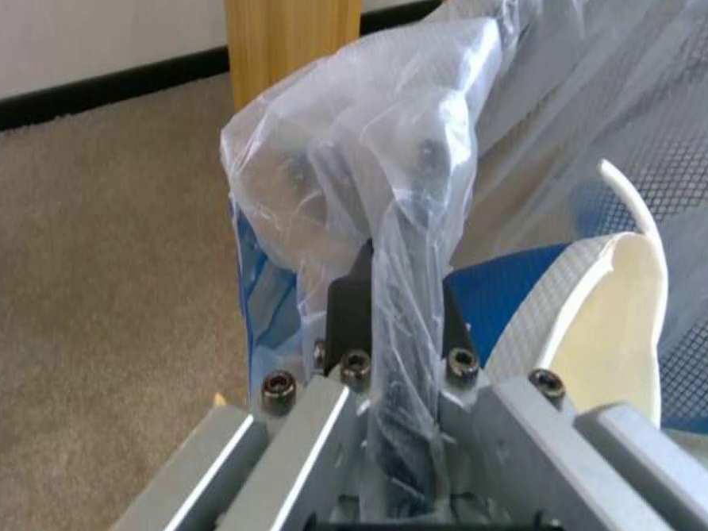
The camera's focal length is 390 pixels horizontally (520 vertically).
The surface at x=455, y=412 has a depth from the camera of 3.8in.
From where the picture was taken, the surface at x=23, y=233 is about 25.6in away.
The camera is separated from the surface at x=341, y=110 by 5.2in.
